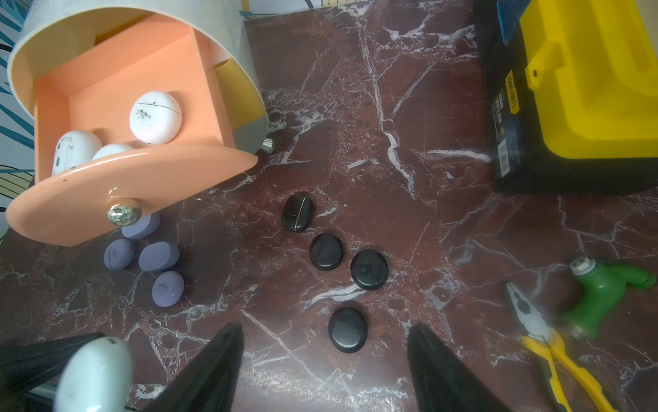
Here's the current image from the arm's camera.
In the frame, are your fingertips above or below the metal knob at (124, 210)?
Below
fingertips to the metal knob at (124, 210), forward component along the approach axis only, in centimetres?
9.9 centimetres
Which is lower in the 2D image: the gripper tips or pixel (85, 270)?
The gripper tips
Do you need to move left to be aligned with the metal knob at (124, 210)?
Yes
